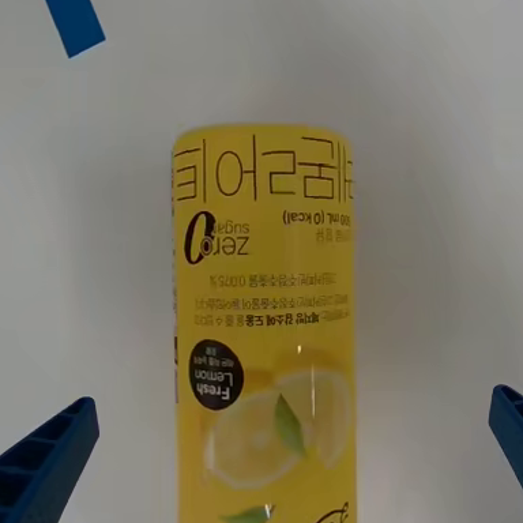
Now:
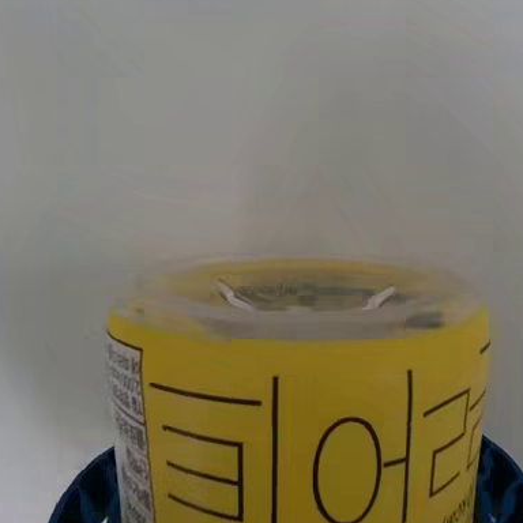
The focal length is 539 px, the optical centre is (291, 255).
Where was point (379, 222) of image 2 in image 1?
[370, 141]
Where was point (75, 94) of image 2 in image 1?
[209, 65]
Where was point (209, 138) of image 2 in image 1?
[280, 91]
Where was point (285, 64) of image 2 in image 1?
[324, 55]
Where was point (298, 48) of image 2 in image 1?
[332, 47]
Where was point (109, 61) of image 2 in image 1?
[230, 49]
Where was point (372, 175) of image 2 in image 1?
[367, 114]
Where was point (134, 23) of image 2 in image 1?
[245, 30]
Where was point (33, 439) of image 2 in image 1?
[157, 263]
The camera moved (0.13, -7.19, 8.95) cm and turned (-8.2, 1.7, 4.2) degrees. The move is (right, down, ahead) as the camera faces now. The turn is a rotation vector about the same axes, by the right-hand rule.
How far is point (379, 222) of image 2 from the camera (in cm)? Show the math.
Same point in image 1: (370, 141)
Lens distortion: small
Without the rotation = (370, 141) rotated by (8.2, -1.7, -4.2) degrees = (345, 53)
Parallax in y = 53 - 222 = -169 px
Pixels from centre = 53 - 255 = -202 px
Depth = (focal length · move down - pixels from centre · move ahead) / parallax = (539 · (-7.19) - (-202) · 8.95) / (-169) = (-3875.41 - (-1807.9)) / (-169) = -2067.51 / (-169) = 12.2 cm
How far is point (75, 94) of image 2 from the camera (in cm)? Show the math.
Same point in image 1: (209, 65)
Lens distortion: small
Without the rotation = (209, 65) rotated by (8.2, -1.7, -4.2) degrees = (169, -21)
Parallax in y = -21 - 94 = -115 px
Pixels from centre = -21 - 255 = -276 px
Depth = (focal length · move down - pixels from centre · move ahead) / parallax = (539 · (-7.19) - (-276) · 8.95) / (-115) = (-3875.41 - (-2470.2)) / (-115) = -1405.21 / (-115) = 12.2 cm
